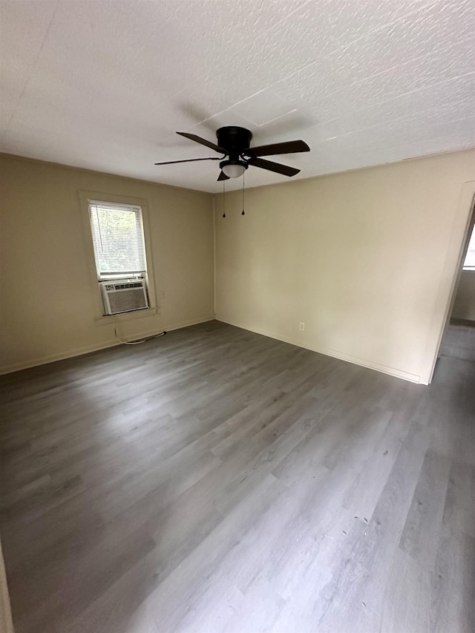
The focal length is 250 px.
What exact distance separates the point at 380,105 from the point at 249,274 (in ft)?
9.81

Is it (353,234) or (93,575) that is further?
(353,234)

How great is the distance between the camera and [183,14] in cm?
100

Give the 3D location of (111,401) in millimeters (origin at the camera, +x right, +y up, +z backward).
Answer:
(-1262, -856, -2520)

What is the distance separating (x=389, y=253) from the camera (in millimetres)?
2875

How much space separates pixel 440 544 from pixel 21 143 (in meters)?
4.29

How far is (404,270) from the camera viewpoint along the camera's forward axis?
2.80 meters

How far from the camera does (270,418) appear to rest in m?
2.29

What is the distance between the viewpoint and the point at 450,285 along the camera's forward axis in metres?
2.54

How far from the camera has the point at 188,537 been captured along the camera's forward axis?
136 centimetres

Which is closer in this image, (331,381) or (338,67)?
(338,67)

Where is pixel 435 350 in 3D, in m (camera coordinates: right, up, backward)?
(2.15, -0.37, -2.73)

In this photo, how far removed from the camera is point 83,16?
101cm

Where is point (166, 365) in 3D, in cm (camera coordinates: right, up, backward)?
(-92, -64, -327)

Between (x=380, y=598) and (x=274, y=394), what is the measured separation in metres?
1.59

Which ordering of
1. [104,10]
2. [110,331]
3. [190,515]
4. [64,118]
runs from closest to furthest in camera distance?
[104,10] → [190,515] → [64,118] → [110,331]

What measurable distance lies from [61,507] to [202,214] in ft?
14.2

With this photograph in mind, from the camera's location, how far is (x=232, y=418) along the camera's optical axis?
2.27m

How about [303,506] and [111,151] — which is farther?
[111,151]

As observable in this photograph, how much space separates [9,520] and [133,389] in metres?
1.35

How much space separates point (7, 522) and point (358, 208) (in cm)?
403

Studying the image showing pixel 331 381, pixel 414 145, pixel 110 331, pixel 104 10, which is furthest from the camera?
pixel 110 331

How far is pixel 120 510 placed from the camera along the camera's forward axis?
1.50 metres
